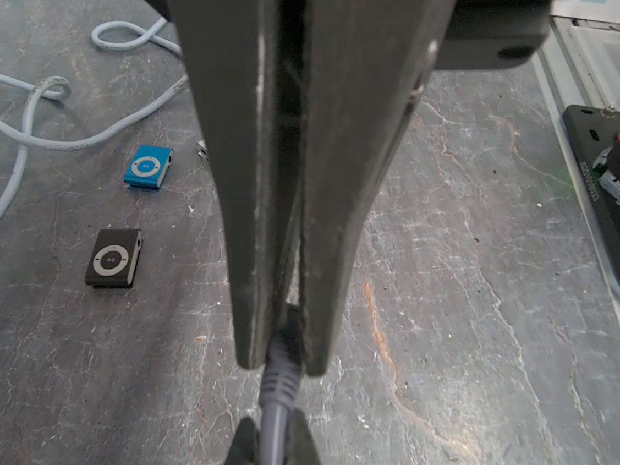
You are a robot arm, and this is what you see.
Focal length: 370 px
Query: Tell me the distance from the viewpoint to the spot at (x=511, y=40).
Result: 3.7 in
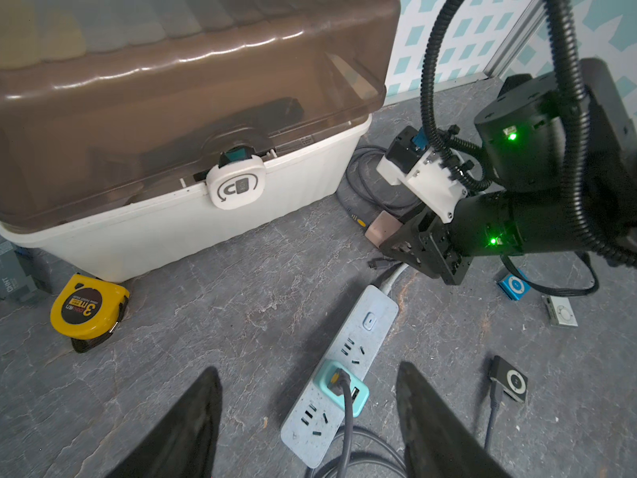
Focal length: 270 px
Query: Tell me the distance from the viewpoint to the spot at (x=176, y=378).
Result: 10.7 in
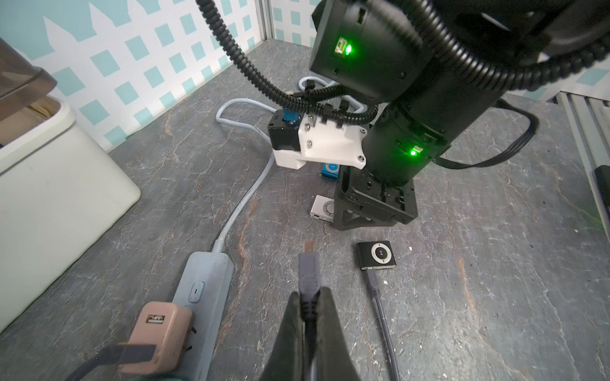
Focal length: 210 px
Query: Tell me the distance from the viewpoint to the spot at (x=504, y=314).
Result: 8.7 in
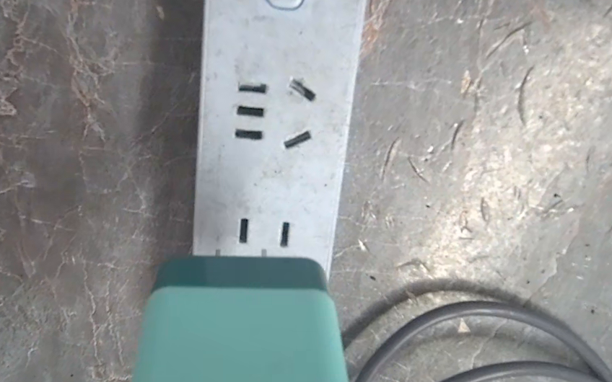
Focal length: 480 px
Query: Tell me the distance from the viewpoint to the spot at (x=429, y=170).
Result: 7.1 in
